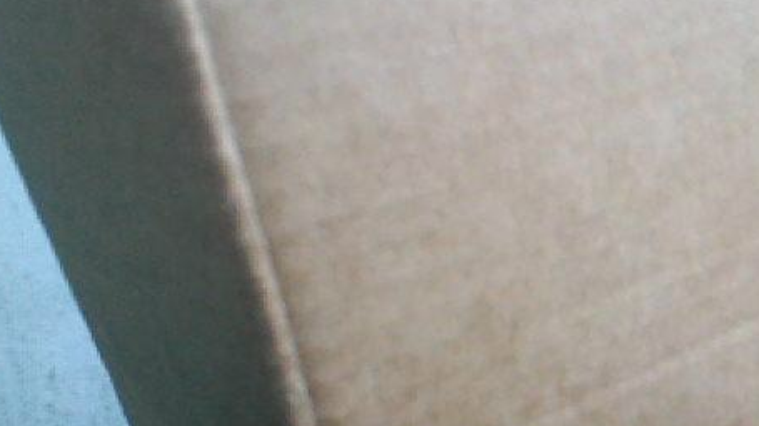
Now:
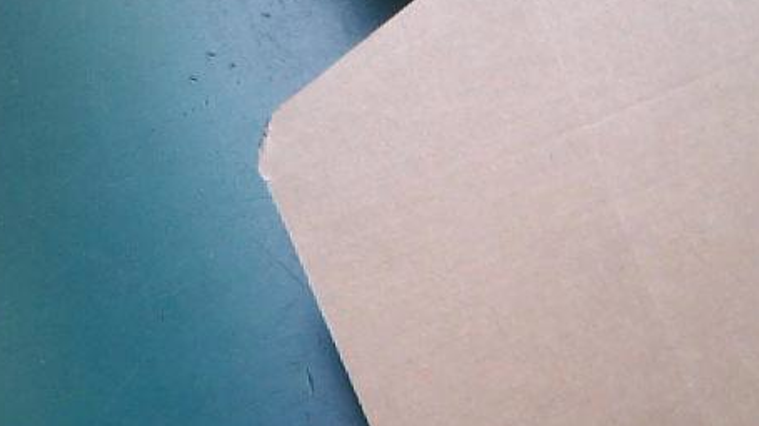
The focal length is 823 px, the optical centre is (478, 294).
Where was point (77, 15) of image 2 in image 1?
out of view
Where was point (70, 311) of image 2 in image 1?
out of view
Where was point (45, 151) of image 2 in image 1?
out of view
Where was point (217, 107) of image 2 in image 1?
out of view
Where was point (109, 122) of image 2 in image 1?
out of view
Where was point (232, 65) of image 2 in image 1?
out of view
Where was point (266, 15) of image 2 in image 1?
out of view
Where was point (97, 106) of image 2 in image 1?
out of view
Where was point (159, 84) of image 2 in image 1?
out of view
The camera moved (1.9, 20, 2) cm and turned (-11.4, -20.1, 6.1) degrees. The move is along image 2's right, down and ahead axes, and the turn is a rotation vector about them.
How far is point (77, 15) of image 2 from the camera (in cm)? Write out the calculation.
Same point in image 1: out of view, so can't triangulate
Depth by eye ~ 35.0 cm
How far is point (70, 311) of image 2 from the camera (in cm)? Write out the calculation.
Same point in image 1: out of view, so can't triangulate
Depth by eye ~ 30.9 cm
